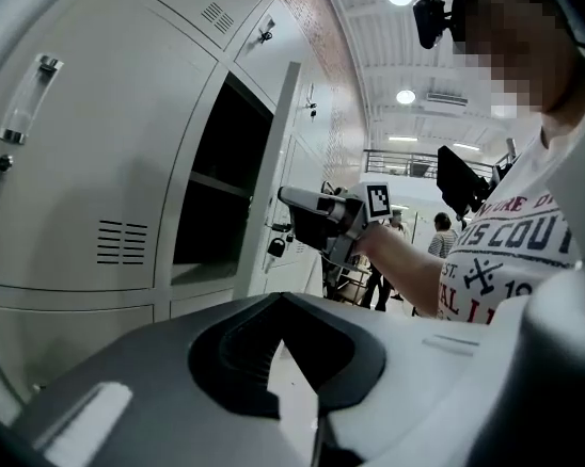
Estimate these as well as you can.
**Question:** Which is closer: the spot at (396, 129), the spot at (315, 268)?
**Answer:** The spot at (315, 268).

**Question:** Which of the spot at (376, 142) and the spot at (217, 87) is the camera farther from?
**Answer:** The spot at (376, 142).

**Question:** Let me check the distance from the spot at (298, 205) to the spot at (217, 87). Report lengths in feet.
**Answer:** Approx. 0.9 ft.

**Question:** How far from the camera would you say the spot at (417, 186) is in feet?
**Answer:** Approx. 13.7 ft.

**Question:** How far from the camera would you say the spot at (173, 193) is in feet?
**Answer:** Approx. 0.7 ft.

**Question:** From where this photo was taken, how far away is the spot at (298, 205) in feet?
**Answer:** Approx. 0.8 ft.

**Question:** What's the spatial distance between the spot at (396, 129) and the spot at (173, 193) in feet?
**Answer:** Approx. 22.2 ft.

